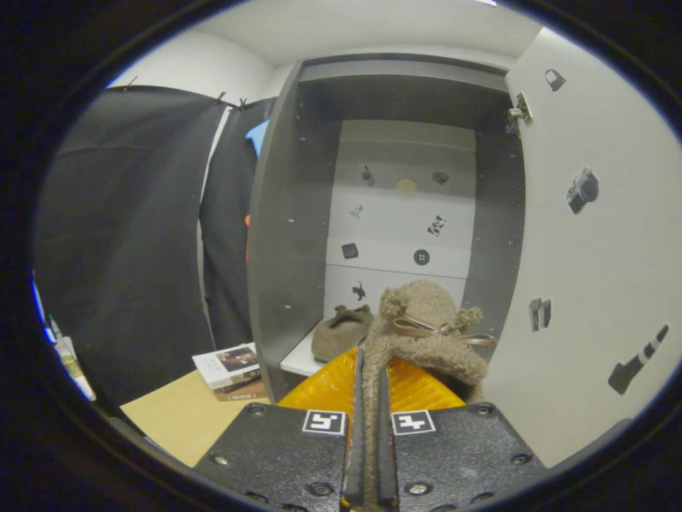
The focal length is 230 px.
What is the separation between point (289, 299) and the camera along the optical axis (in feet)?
1.30

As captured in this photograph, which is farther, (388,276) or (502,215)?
(388,276)

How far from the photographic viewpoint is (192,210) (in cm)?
94.5

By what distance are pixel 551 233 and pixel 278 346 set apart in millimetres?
432

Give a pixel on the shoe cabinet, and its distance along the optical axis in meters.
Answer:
(290, 235), 0.378 meters

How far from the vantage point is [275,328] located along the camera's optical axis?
34.4 centimetres

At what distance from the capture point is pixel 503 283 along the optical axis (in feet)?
0.97

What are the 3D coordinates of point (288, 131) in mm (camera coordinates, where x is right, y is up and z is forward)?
(-87, 216, 303)

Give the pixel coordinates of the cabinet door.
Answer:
[588, 284]

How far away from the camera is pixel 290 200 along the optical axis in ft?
1.19

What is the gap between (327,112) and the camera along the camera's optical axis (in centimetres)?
43.0

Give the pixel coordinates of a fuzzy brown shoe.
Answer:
(428, 334)

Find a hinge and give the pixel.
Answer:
[518, 110]

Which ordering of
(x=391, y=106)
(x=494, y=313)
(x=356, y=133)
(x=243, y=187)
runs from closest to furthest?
(x=494, y=313) → (x=391, y=106) → (x=356, y=133) → (x=243, y=187)

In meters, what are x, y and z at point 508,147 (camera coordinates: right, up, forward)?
(0.269, 0.215, 0.272)

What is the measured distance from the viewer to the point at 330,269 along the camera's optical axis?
594 millimetres

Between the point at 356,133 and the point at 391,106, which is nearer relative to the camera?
the point at 391,106

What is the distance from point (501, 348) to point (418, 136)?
564 millimetres

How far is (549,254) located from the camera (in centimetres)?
18.2

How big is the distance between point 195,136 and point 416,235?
1199mm

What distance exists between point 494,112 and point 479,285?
41.1 centimetres
